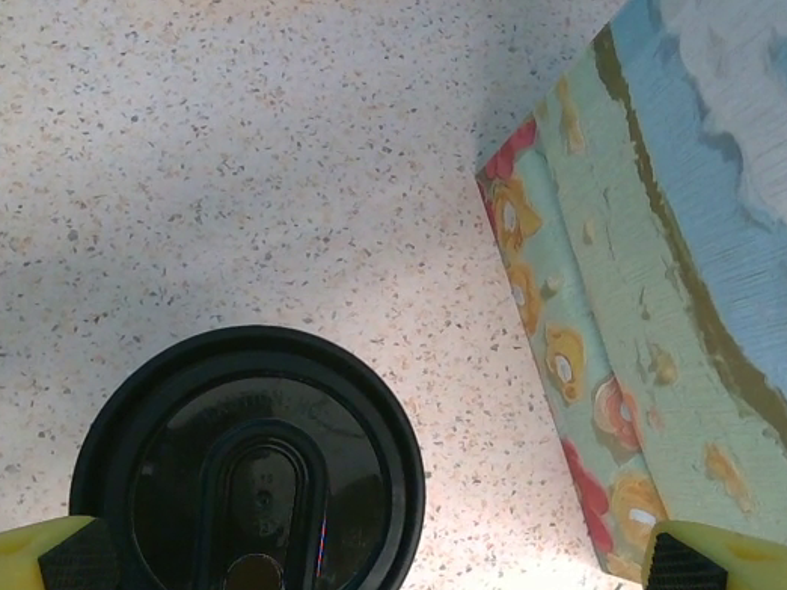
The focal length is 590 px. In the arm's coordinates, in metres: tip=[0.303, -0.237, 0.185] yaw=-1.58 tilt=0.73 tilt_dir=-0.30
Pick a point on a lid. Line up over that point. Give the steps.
Lid: pixel (251, 470)
Going straight down, the gripper lands at: (322, 520)
Error right in the picture ~ -0.017 m
Error up in the picture ~ 0.012 m
Picture right, in the arm's axes = (cos(yaw), sin(yaw)) = (cos(-1.58), sin(-1.58)) = (-0.009, -1.000)
Picture up, in the arm's axes = (-sin(yaw), cos(yaw)) = (1.000, -0.009)
Move = error right * picture right + error up * picture up = -0.017 * (-0.009, -1.000) + 0.012 * (1.000, -0.009) = (0.012, 0.017) m
Target = tip + move = (0.303, -0.237) + (0.012, 0.017) = (0.315, -0.220) m
Distance to move = sqrt(0.012**2 + 0.017**2) = 0.021 m
Already lined up (within 0.02 m)? 0.021 >= 0.02, so no
